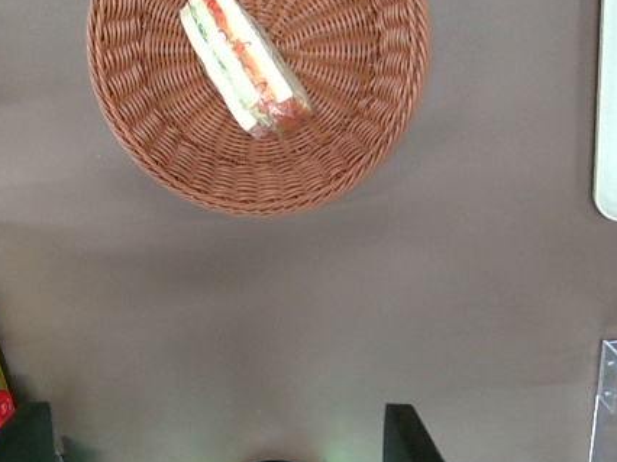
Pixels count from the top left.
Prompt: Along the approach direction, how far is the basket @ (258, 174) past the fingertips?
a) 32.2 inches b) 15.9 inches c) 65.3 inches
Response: b)

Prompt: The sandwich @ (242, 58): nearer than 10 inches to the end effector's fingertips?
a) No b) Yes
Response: a)

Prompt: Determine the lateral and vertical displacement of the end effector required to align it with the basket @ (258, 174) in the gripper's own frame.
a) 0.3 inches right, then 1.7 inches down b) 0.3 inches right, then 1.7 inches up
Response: b)

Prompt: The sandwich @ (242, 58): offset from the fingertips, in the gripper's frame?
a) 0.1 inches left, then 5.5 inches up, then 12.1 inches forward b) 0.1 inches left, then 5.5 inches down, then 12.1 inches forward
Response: a)

